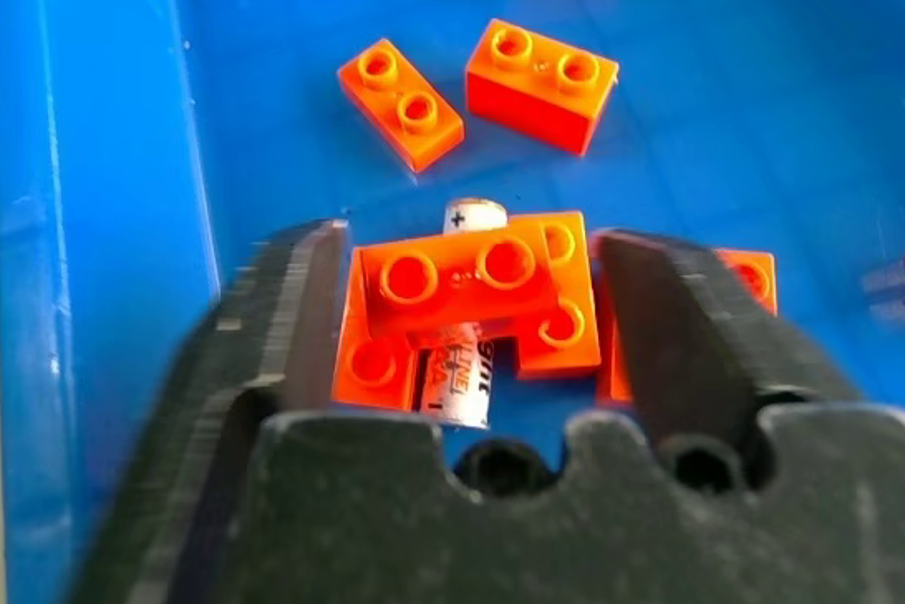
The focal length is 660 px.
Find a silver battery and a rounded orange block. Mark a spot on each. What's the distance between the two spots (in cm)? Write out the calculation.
Silver battery: pixel (456, 384), depth ≈ 12.7 cm
Rounded orange block: pixel (416, 121), depth ≈ 14.6 cm
Gap across the image ≈ 5.4 cm
Depth gap = 14.6 − 12.7 = 1.9 cm
Total distance = √(gap across the image² + depth gap²) = √(5.4² + 1.9²) = 5.7 cm
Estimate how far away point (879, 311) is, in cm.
13.3
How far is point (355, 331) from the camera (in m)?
0.124
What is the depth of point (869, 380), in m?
0.128
